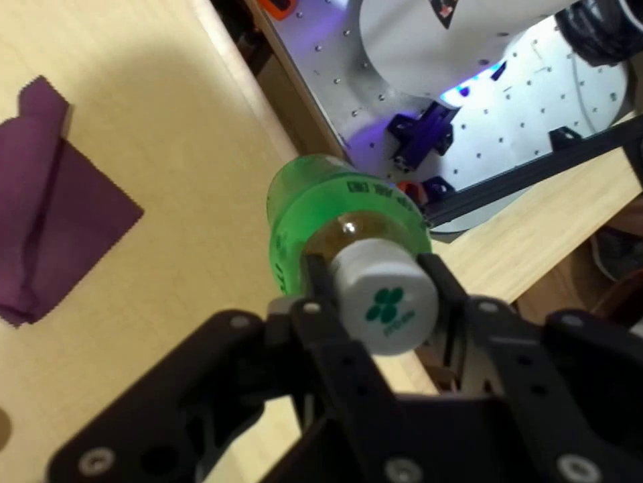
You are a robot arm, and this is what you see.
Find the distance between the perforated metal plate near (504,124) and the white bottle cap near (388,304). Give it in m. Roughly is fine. Measured in 3D, the distance from the perforated metal plate near (504,124) to the white bottle cap near (388,304) is 0.52m.
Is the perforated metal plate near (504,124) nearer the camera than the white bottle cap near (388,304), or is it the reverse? Between the perforated metal plate near (504,124) and the white bottle cap near (388,304), the lens is nearest to the white bottle cap.
